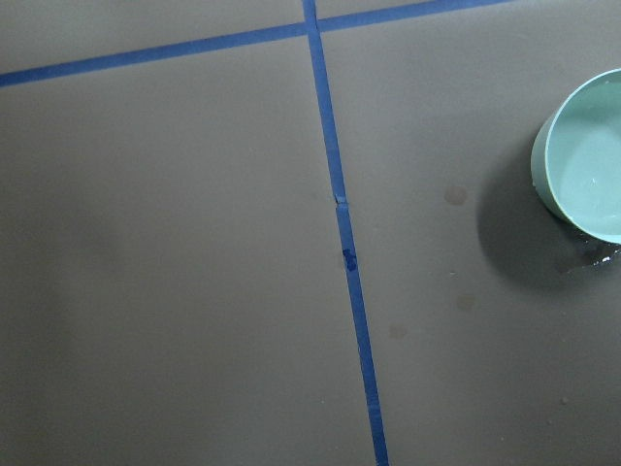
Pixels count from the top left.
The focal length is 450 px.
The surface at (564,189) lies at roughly 33.9 cm from the camera.
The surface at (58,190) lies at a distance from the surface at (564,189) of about 38.3 cm.
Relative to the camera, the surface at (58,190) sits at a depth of 34.5 cm.
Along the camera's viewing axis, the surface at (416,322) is 35.1 cm out.
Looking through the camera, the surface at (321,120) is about 34.3 cm away.
